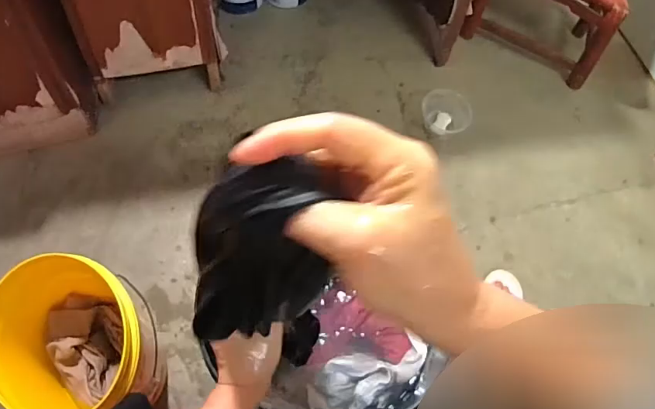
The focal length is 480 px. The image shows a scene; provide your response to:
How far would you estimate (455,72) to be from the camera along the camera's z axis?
1.172 meters

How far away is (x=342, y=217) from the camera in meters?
0.200

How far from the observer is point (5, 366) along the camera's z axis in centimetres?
58.6

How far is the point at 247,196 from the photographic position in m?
0.215

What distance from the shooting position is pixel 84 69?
919 mm

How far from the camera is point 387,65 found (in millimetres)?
1199

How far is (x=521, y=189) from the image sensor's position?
3.393ft

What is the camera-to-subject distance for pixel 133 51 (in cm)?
91.0

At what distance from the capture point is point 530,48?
4.054 feet
